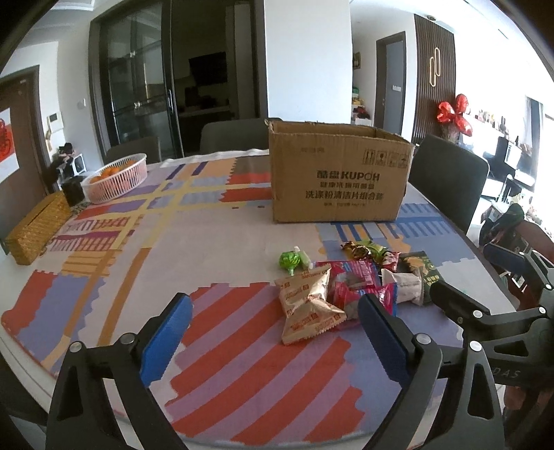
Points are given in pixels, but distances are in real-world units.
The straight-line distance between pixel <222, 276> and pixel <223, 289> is 22 mm.
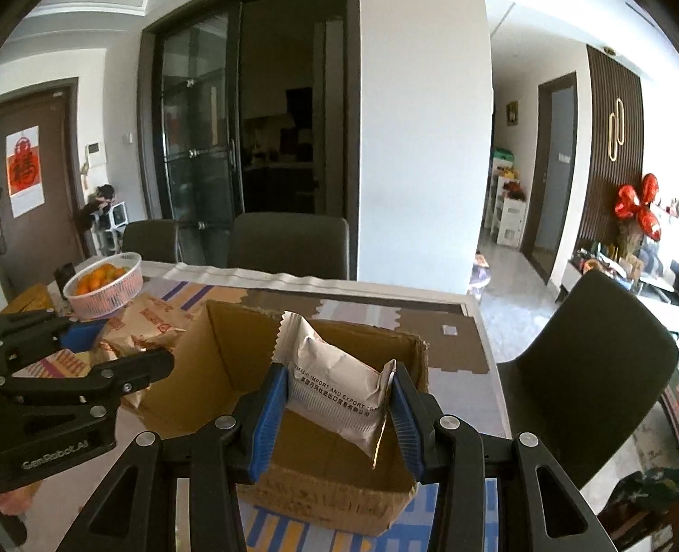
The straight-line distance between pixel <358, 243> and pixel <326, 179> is 448 mm.
